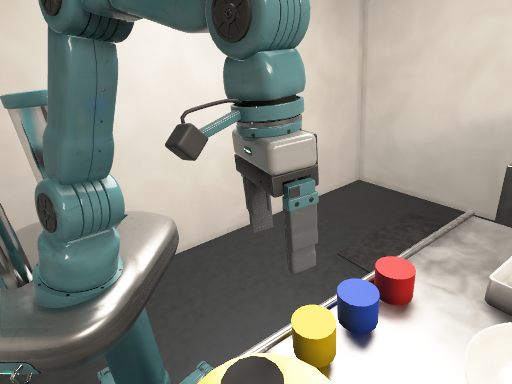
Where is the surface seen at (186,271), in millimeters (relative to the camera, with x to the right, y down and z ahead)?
(-480, 549, 2152)

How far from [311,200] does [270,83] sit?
10.7cm

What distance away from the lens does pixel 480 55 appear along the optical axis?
82.73 inches

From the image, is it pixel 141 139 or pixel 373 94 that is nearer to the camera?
pixel 141 139

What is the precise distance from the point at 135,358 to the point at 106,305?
523 mm

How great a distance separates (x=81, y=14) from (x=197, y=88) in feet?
5.926

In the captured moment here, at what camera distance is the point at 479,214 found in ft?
7.904

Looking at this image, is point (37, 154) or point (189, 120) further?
point (189, 120)

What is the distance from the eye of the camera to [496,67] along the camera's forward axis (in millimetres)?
2048

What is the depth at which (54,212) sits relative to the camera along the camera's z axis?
1.591ft

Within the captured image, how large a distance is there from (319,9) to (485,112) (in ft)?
4.730

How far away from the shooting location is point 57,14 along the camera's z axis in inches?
14.92

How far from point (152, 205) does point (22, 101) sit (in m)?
1.539

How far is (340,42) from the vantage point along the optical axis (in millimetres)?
2671

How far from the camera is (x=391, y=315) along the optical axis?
0.541m

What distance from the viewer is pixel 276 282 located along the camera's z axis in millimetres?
1949

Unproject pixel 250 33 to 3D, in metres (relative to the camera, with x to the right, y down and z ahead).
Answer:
(-0.004, -0.122, 0.240)

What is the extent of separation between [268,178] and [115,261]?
448 millimetres

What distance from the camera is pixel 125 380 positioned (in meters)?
1.005

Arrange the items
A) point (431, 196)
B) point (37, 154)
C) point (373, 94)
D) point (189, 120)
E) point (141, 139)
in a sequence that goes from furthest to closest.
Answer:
point (373, 94) > point (431, 196) > point (189, 120) > point (141, 139) > point (37, 154)

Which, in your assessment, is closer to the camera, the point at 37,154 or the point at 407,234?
the point at 37,154

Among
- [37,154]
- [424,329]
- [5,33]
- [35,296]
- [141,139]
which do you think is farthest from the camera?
[141,139]

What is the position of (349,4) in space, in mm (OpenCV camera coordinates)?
(783, -1571, 2611)
